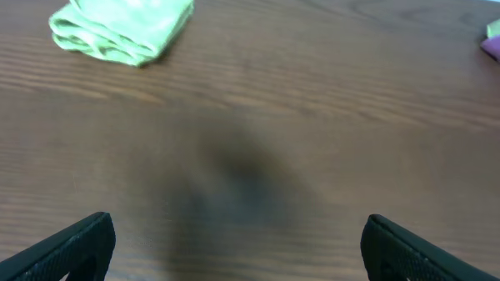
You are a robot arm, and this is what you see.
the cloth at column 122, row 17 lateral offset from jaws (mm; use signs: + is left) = +129
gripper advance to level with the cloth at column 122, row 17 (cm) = 26
